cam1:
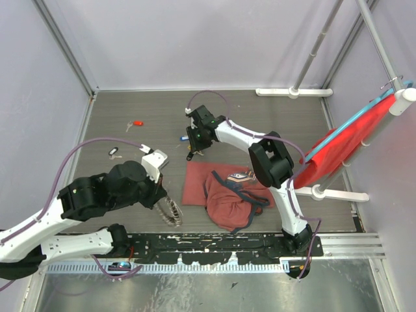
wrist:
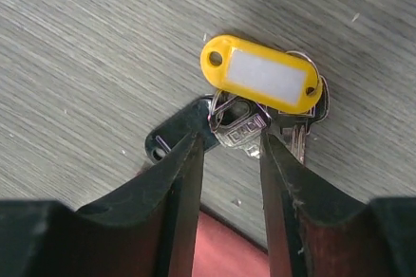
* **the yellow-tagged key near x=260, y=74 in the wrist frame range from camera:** 14.1 centimeters.
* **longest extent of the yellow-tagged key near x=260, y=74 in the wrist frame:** 4.9 centimeters.
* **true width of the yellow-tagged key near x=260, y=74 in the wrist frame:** 2.2 centimeters.
